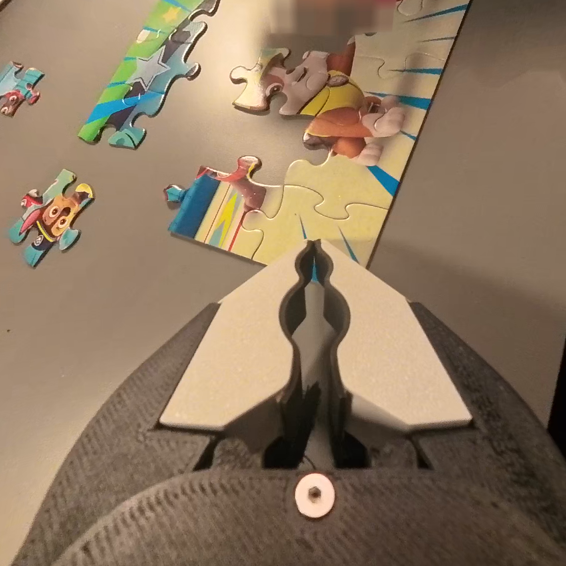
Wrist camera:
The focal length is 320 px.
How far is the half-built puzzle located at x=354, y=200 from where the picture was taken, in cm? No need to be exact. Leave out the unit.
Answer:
16
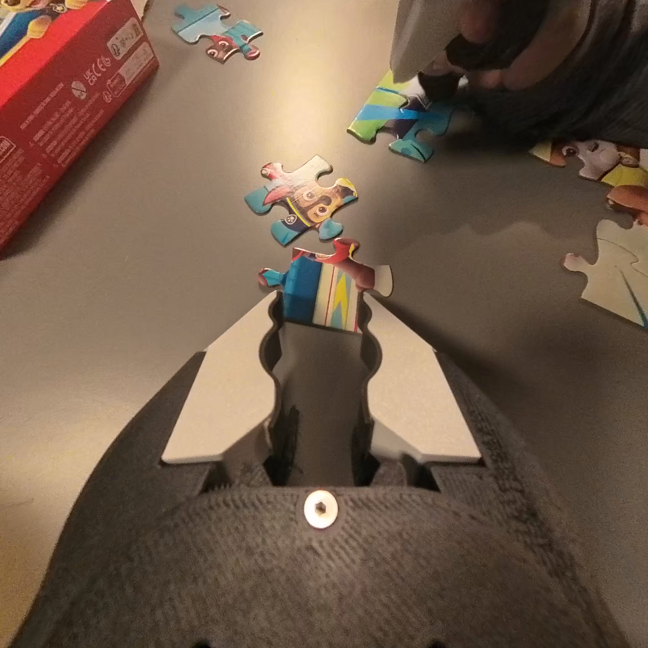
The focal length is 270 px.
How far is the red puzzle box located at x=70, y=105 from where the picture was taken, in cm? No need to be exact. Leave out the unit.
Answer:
16
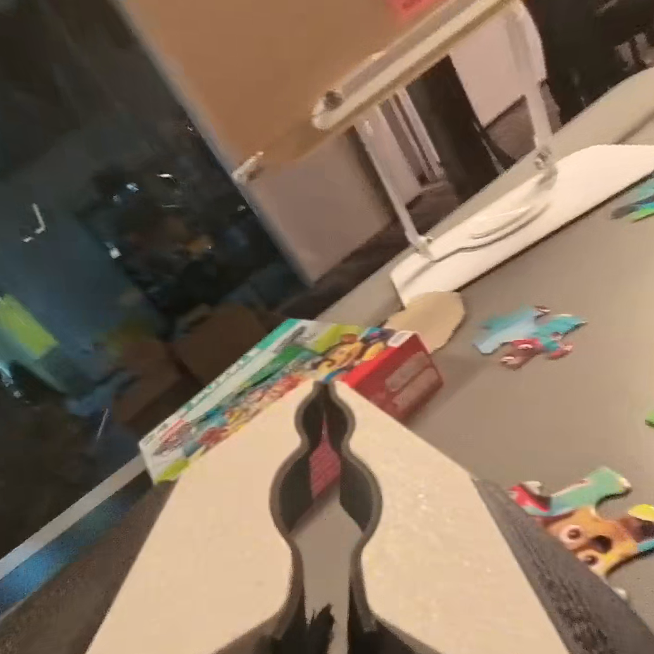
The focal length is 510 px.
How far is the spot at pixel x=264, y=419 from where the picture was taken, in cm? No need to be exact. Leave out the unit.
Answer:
11
